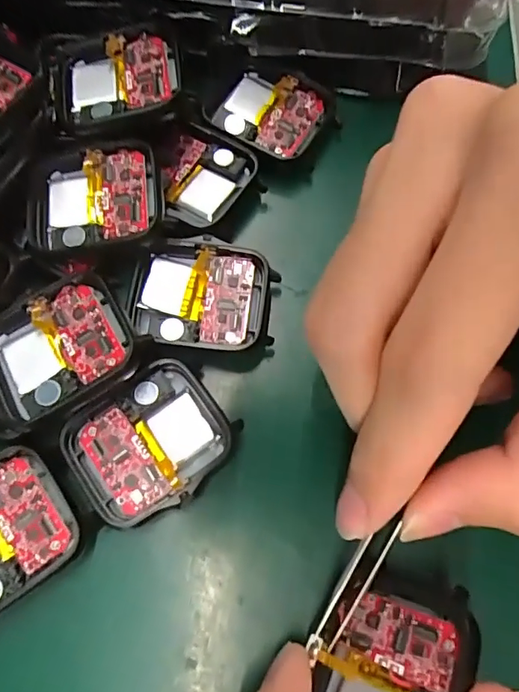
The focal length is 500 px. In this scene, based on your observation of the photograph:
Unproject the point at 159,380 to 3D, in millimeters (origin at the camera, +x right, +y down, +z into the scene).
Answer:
(-30, 10, 150)

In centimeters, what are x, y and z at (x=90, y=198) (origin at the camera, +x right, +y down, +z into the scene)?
(-5.4, -4.8, 16.2)

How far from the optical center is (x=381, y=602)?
128 mm

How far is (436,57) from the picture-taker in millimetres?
177

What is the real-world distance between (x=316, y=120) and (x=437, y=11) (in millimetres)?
51

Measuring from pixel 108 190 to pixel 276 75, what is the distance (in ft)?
0.270

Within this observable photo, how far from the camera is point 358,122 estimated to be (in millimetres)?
205

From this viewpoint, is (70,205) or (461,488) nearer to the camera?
(461,488)

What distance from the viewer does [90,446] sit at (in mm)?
145

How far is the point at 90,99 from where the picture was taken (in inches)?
6.49

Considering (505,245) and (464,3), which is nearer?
(505,245)

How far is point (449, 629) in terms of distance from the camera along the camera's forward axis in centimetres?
11.5

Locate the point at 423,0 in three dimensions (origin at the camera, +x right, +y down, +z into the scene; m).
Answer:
(0.054, -0.114, 0.165)

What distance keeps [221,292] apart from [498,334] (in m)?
0.088

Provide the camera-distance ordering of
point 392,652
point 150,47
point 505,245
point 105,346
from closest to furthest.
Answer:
point 505,245, point 392,652, point 105,346, point 150,47

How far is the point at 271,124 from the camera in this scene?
0.606ft

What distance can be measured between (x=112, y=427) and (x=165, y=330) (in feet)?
0.108

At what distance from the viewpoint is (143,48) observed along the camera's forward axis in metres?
0.169

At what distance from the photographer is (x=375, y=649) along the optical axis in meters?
0.122

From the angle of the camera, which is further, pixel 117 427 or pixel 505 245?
pixel 117 427

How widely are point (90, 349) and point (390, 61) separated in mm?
148

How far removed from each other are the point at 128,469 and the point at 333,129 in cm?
14.0

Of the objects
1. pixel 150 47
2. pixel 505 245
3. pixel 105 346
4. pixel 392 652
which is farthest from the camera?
pixel 150 47
